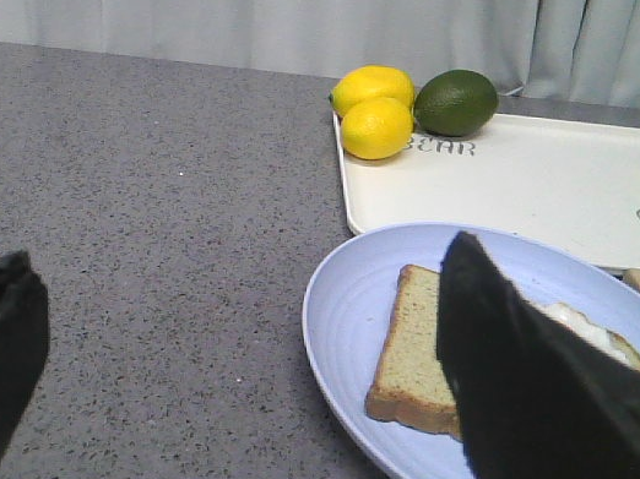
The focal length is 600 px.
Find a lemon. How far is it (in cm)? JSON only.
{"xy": [375, 129], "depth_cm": 53.7}
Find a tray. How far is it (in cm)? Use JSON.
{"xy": [564, 184], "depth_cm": 55.7}
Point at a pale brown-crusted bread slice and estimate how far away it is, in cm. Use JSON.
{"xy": [411, 395], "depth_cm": 30.3}
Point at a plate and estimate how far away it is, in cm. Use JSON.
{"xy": [351, 290], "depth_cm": 38.5}
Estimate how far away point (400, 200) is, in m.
0.509
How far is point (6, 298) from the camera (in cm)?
8.5
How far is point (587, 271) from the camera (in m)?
0.397
